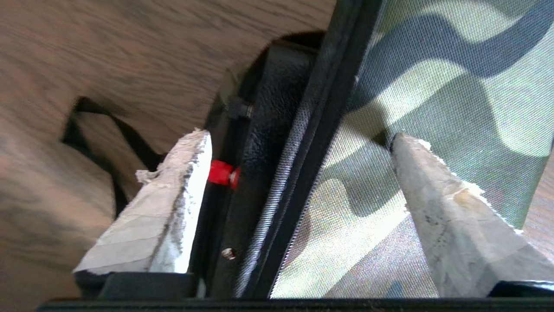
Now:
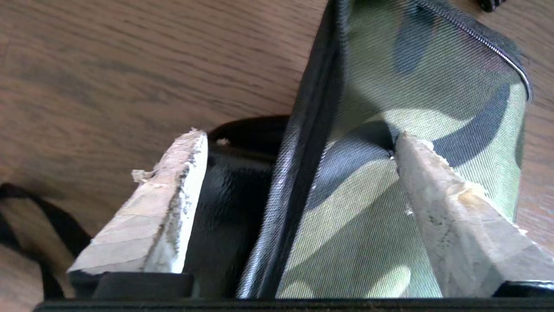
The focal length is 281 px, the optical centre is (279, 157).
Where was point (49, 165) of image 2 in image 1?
[115, 84]
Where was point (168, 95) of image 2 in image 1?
[223, 22]
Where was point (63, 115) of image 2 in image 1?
[128, 38]
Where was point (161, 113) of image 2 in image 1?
[216, 39]
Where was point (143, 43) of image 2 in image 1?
out of view
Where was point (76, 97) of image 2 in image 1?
[140, 21]
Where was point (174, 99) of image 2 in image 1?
[228, 26]
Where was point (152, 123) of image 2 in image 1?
[207, 49]
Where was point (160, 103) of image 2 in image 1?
[216, 29]
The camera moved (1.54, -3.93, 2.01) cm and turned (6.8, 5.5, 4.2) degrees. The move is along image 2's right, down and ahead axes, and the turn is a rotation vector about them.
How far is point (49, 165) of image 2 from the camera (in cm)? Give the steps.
In image 1: (115, 84)
Lens distortion: small
Without the rotation = (115, 84) rotated by (-6.8, -5.5, -4.2) degrees = (77, 129)
Parallax in y = 129 - 165 = -36 px
Pixels from centre = 129 - 157 = -28 px
Depth = (focal length * move down - pixels from centre * move ahead) / parallax = (281 * (-3.93) - (-28) * 2.01) / (-36) = (-1104.33 - (-56.28)) / (-36) = -1048.05 / (-36) = 29.1 cm
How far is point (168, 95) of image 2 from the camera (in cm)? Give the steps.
In image 1: (223, 22)
Lens distortion: small
Without the rotation = (223, 22) rotated by (-6.8, -5.5, -4.2) degrees = (189, 63)
Parallax in y = 63 - 95 = -32 px
Pixels from centre = 63 - 157 = -94 px
Depth = (focal length * move down - pixels from centre * move ahead) / parallax = (281 * (-3.93) - (-94) * 2.01) / (-32) = (-1104.33 - (-188.94)) / (-32) = -915.39 / (-32) = 28.6 cm
